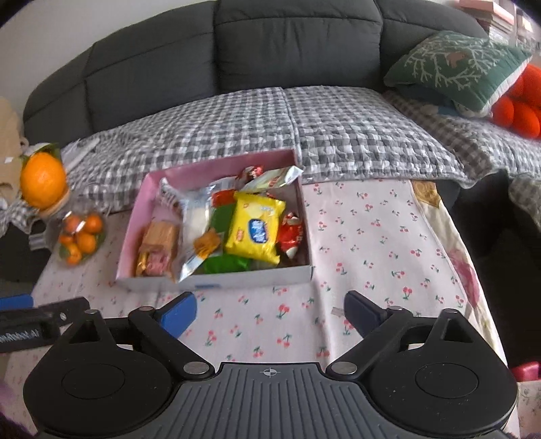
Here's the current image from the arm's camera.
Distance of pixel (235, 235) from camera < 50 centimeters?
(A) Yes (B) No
A
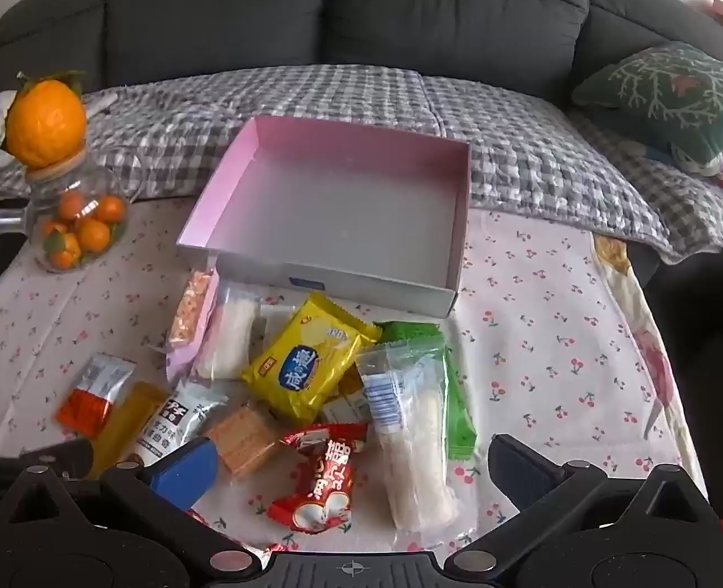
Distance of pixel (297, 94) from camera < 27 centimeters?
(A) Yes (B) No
B
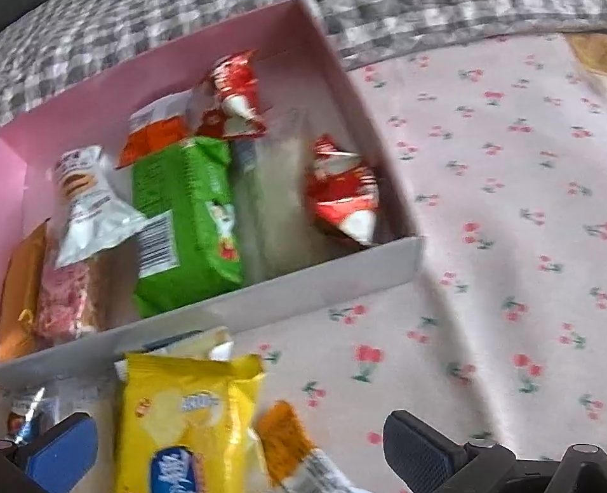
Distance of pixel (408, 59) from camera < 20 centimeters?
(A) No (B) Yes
A
